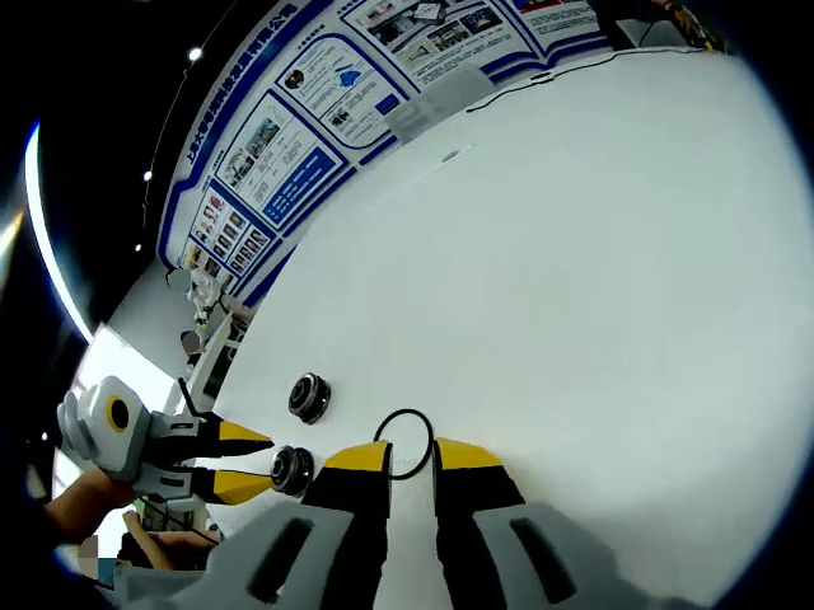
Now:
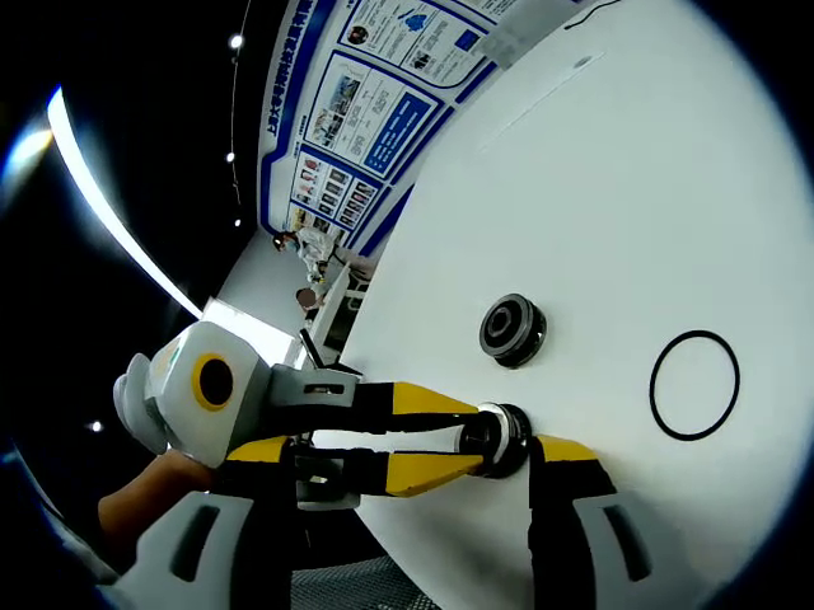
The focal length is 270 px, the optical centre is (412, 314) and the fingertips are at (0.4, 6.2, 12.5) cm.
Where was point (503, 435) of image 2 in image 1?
[291, 468]
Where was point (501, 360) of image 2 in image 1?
[301, 417]
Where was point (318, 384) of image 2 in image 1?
[179, 423]
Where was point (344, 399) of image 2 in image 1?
[192, 432]
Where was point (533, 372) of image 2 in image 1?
[319, 428]
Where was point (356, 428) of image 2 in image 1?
[210, 455]
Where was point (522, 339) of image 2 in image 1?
[308, 404]
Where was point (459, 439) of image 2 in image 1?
[273, 467]
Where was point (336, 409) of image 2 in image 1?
[188, 438]
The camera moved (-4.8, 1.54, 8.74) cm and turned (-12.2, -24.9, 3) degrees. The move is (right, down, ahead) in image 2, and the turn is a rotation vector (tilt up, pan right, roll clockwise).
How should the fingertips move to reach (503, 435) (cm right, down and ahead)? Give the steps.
Match in image 1: (291, 468)
Lens distortion: too large to triangulate
Depth ≈ 11.8 cm
Right of the camera ≈ 4.5 cm
Down from the camera ≈ 6.0 cm
Offset = (right, down, depth) - fingertips = (4.5, 6.0, 11.8) - (0.4, 6.2, 12.5) = (4.1, -0.2, -0.7) cm
If I closed now, would that point be between the fingertips? maybe
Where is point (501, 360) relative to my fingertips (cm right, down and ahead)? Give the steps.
Match in image 1: (301, 417)
Lens distortion: too large to triangulate
Depth ≈ 15.8 cm
Right of the camera ≈ 5.5 cm
Down from the camera ≈ 2.8 cm
Offset = (right, down, depth) - fingertips = (5.5, 2.8, 15.8) - (0.4, 6.2, 12.5) = (5.1, -3.4, 3.3) cm
If I closed now, would that point be between the fingertips? no
